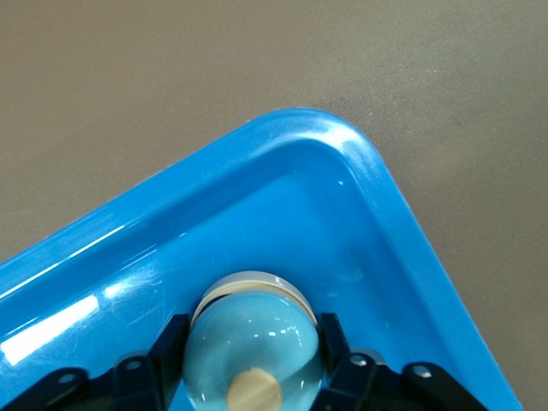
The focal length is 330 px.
Which lies at the greater depth: the spot at pixel column 338, row 398 or the blue bell @ column 254, row 343? Answer in a sentence.

That would be the blue bell @ column 254, row 343.

Taking depth into account, what's the distance between the spot at pixel column 303, row 205 and the blue bell @ column 254, row 343 in inches? Tell me briefly.

About 2.6 in apart.

what is distance of the spot at pixel column 141, row 131 to the camera
I need it in inches. Answer in a sentence.

The spot at pixel column 141, row 131 sits about 6.4 in away.

Estimate how far from the lens the spot at pixel column 473, row 56 is. I need it in inches. Answer in a sentence.

The depth is 6.4 in.

What distance is the spot at pixel column 256, row 59 from the camera at in inches? Answer in a sentence.

That's 6.4 in.

Are the camera and the spot at pixel column 303, row 205 more than 10 in apart? Return a boolean.

false

Can you tell how far the spot at pixel column 16, row 173 is from the camera in inches? Tell me briefly.

Depth: 6.4 in.

